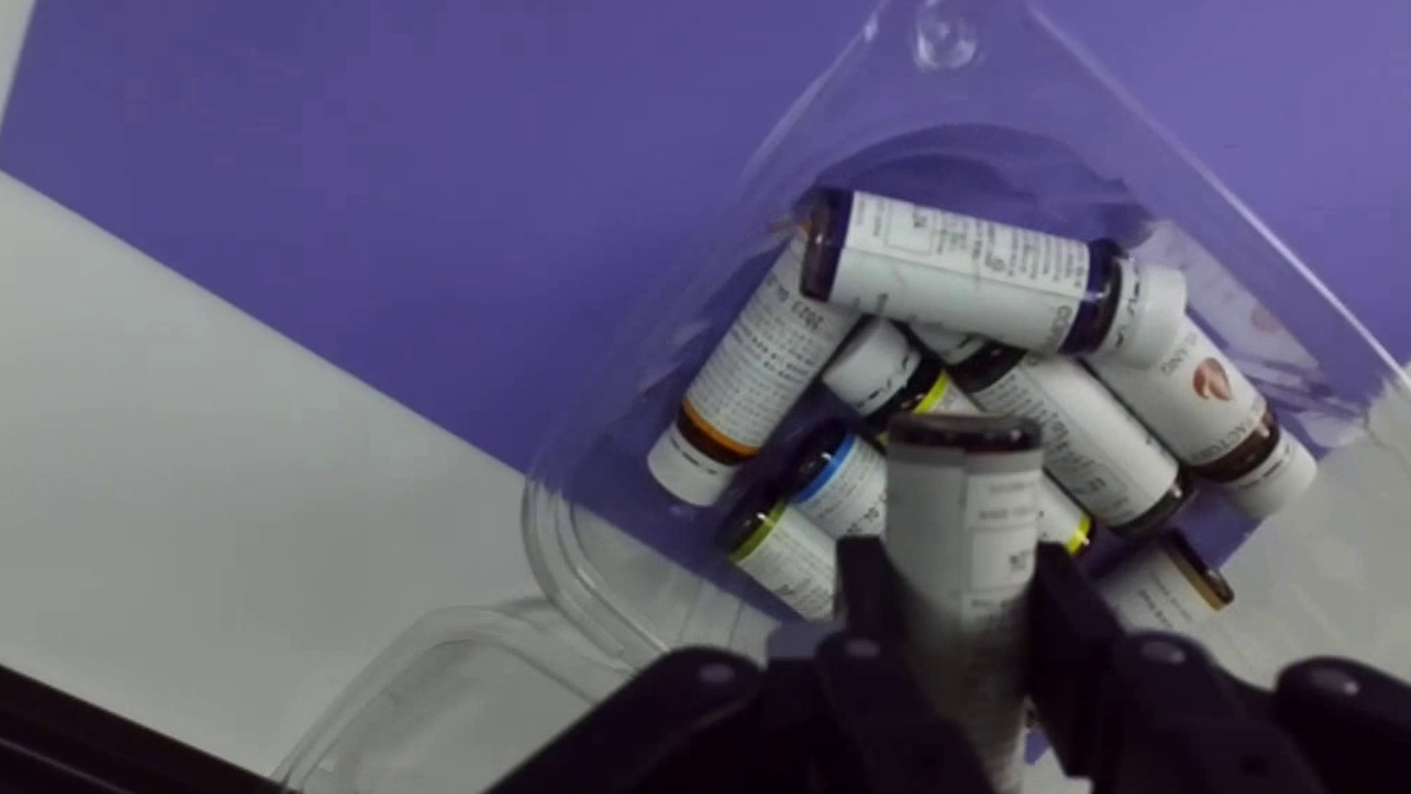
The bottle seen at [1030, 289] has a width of 2 cm.
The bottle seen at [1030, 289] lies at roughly 20 cm from the camera.
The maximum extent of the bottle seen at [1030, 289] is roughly 8 cm.
